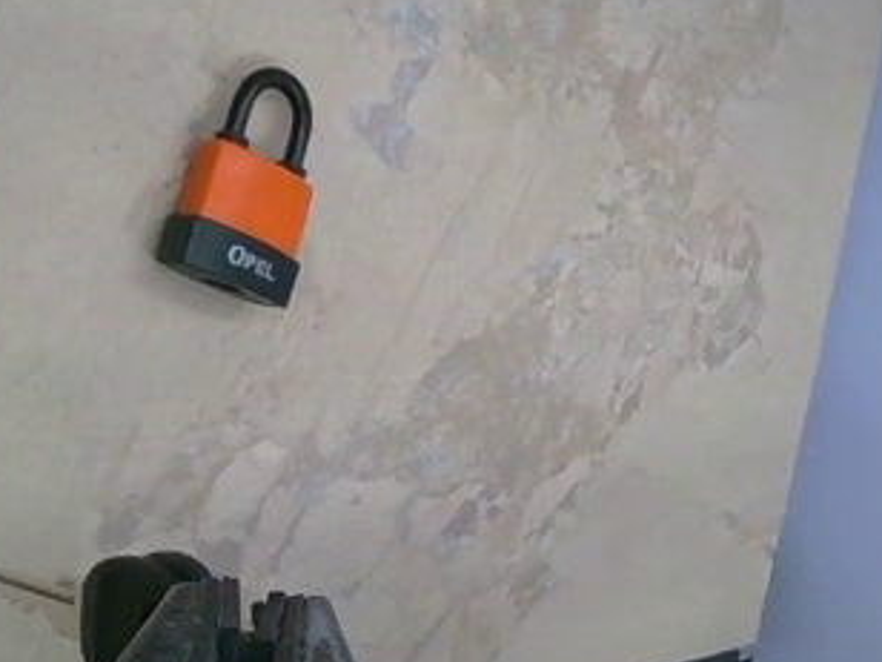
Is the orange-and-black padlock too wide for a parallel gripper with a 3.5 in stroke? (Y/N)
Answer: N
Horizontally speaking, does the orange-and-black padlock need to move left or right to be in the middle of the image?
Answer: right
